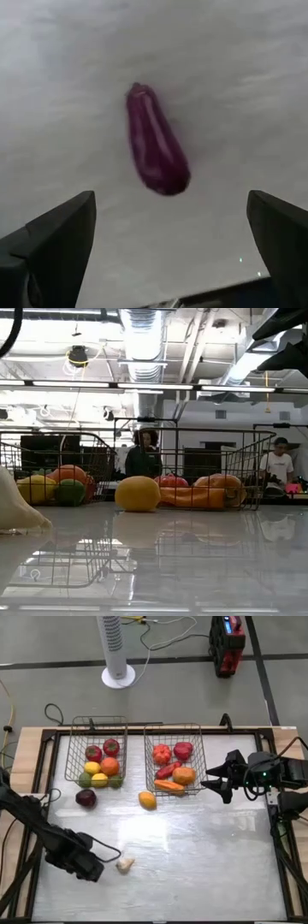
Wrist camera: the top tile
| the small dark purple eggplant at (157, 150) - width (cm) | 2.1 |
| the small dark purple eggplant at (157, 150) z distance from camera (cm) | 12.8 |
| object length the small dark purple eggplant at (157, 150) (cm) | 5.4 |
